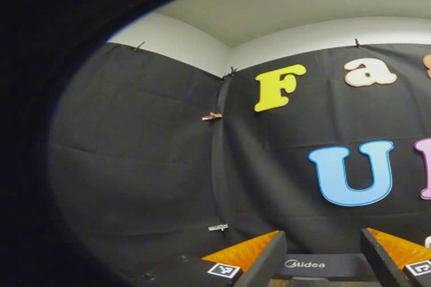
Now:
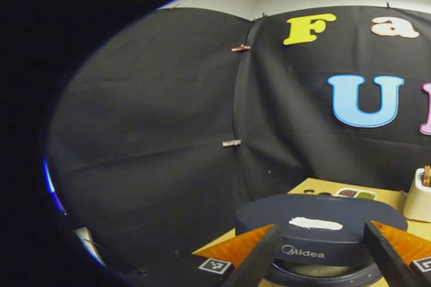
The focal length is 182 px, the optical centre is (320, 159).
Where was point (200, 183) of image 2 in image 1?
hidden
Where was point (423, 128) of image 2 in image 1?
[424, 194]
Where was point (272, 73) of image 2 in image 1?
[249, 152]
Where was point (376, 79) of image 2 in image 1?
[362, 148]
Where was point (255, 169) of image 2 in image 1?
hidden
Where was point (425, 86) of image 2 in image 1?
[417, 144]
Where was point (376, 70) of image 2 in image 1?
[360, 135]
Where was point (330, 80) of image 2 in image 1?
[311, 156]
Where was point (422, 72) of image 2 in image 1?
[410, 127]
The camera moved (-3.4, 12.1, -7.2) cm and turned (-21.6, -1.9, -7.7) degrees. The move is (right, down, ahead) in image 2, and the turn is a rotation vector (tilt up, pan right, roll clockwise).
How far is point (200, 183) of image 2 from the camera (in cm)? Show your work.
Match in image 1: hidden, so can't triangulate
Estimated depth ≈ 82.6 cm
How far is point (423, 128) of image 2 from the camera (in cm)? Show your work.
Match in image 1: (424, 194)
Lens distortion: too large to triangulate
Estimated depth ≈ 73.1 cm
